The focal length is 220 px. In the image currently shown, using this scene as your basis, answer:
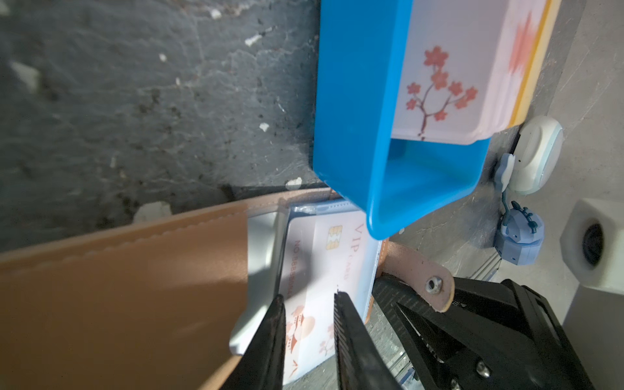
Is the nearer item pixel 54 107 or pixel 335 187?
pixel 54 107

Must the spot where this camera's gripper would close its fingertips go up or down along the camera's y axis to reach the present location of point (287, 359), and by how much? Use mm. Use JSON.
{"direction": "down", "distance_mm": 29}

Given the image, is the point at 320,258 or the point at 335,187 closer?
the point at 335,187

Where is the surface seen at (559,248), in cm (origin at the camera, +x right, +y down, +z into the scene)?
(51.5, 12.1, 45.2)

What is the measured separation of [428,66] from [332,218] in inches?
2.55

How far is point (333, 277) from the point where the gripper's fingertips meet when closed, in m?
0.021

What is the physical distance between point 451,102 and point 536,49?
5.6cm

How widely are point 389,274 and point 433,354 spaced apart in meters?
0.053

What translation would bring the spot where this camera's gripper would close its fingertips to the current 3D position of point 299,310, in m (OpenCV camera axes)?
(-0.005, 0.005, 0.009)

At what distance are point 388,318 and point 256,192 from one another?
12.5 cm

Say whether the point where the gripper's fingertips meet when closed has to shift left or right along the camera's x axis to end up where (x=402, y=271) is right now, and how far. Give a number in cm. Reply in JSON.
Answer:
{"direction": "right", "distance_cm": 5.7}

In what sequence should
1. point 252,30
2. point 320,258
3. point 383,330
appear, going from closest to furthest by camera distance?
point 252,30
point 320,258
point 383,330

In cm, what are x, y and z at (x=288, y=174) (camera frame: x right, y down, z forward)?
(-0.9, -0.5, 9.2)

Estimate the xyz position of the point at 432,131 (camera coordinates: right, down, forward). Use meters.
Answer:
(0.039, -0.017, 0.071)

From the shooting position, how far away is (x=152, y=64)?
0.185ft

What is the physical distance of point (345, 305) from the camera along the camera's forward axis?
8.8cm

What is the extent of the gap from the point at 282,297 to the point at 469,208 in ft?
0.866

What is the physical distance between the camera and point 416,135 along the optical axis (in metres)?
0.074

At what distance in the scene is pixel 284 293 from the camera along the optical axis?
0.097 meters

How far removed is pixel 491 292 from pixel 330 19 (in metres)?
0.170

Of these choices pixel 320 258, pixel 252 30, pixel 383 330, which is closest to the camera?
pixel 252 30

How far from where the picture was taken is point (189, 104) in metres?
0.064

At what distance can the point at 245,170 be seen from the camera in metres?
0.080

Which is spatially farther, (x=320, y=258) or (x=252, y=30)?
(x=320, y=258)

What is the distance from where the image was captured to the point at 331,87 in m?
0.076

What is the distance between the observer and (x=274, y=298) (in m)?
0.095

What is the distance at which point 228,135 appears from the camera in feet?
0.239
